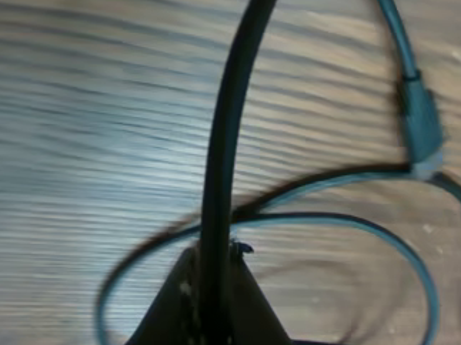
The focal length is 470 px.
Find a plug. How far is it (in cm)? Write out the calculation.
Pixel: (418, 113)
Edge pixels: (401, 132), (440, 121)
Apparent size = sqrt((440 - 401)^2 + (132 - 121)^2) = 41 px
True size: about 1.4 cm
Distance from the camera = focal length * true size / apparent size = 470 * 1.4 / 41 = 16.0 cm
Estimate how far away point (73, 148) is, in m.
0.150
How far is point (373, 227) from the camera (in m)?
0.198
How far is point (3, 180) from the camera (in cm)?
15.2
